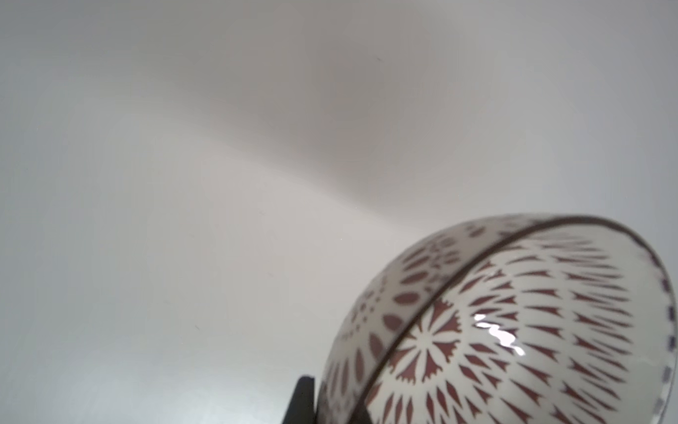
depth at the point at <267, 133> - 23 centimetres
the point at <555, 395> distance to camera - 13 centimetres
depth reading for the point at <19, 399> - 19 centimetres
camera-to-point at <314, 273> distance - 24 centimetres
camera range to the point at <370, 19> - 24 centimetres
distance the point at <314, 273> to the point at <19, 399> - 19 centimetres
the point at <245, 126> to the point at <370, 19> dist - 12 centimetres
